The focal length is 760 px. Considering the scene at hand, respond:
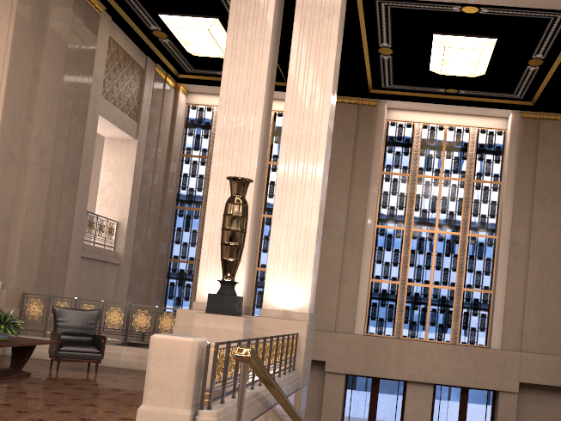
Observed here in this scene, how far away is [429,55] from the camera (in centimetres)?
1539

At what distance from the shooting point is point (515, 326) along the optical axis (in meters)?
17.1

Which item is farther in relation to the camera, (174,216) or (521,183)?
(174,216)

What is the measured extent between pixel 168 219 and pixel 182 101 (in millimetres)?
2974

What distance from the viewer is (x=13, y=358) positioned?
9405 millimetres

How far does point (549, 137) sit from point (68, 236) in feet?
36.0

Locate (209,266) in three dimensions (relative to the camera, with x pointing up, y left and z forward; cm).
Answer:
(-85, 106, 1149)

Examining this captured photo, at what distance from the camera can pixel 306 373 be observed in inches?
442

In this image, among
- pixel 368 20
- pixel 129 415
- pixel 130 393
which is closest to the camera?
pixel 129 415

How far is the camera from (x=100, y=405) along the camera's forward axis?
7.45 metres

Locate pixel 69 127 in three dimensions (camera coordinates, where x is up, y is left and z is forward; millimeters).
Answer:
(1426, 3658, 13666)

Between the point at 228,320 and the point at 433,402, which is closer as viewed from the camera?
the point at 228,320

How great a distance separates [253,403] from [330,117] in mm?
5545

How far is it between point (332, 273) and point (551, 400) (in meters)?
5.93

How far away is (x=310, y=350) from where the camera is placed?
11.5 metres

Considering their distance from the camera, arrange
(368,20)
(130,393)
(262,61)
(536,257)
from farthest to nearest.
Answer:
(536,257), (368,20), (262,61), (130,393)

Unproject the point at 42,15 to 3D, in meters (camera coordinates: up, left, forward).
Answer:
(3.04, 3.72, 12.50)

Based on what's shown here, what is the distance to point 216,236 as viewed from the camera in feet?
37.9

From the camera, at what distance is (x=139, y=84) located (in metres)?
17.1

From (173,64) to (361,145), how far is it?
15.7 feet

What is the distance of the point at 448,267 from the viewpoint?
59.4 feet

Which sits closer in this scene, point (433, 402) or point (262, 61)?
point (262, 61)

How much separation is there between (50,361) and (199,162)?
8.95 metres
